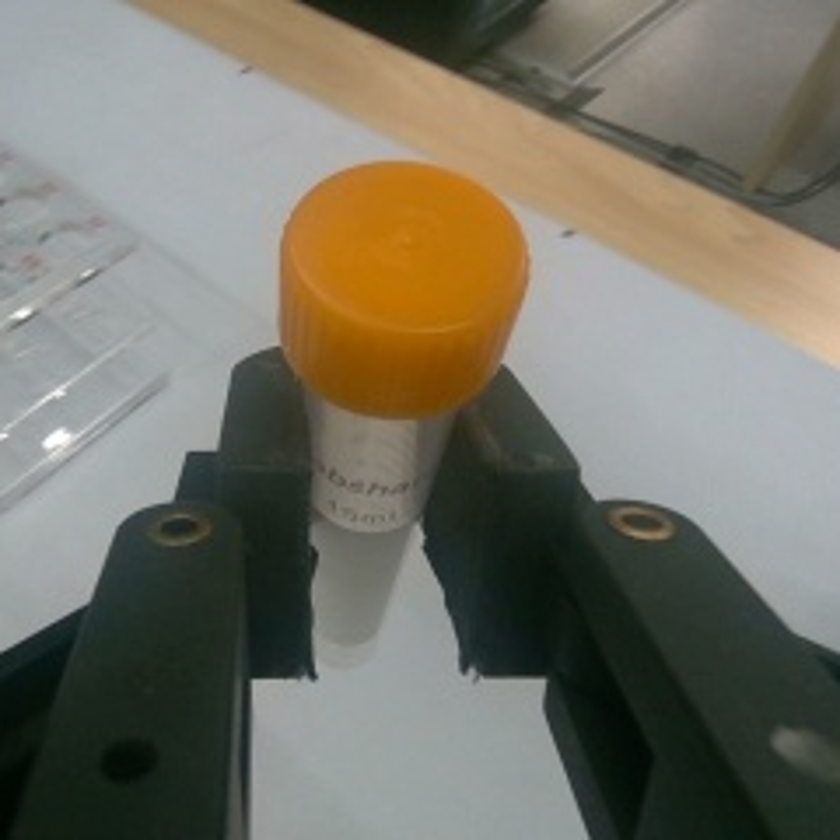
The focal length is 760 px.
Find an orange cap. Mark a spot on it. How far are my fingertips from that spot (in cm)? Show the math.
Where the fingertips would meet: pixel (371, 464), depth ≈ 11.2 cm
Orange cap: pixel (400, 243), depth ≈ 5.9 cm
Ahead = object depth − fingertip depth = 5.9 − 11.2 = -5.3 cm
Right of the fingertips ≈ -0.2 cm
Down from the fingertips ≈ -2.0 cm
Distance = √(ahead² + right² + down²) = √((-5.3)² + (-0.2)² + (-2.0)²) = 5.7 cm
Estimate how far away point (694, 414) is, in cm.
28.6
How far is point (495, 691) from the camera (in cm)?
22.6
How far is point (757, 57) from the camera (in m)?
1.746
